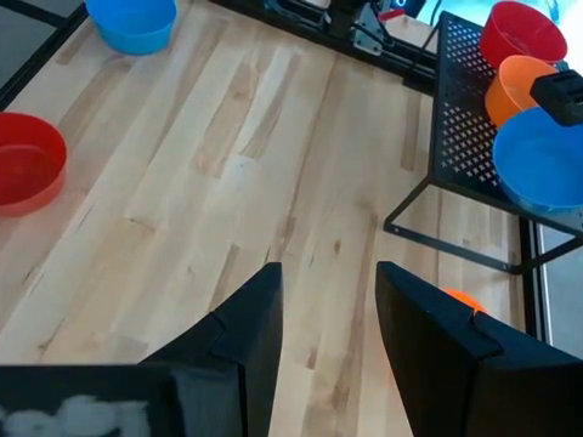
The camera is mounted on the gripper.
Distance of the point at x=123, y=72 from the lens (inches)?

Roughly 21.9 in from the viewpoint.

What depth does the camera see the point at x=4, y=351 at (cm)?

Roughly 37.5 cm.

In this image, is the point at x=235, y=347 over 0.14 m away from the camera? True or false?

false

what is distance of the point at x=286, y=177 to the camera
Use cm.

The camera is 54.1 cm from the point at x=286, y=177.

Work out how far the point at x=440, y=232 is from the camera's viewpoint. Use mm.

562 mm, roughly.

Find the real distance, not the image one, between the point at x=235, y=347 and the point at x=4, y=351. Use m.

Close to 0.420 m.

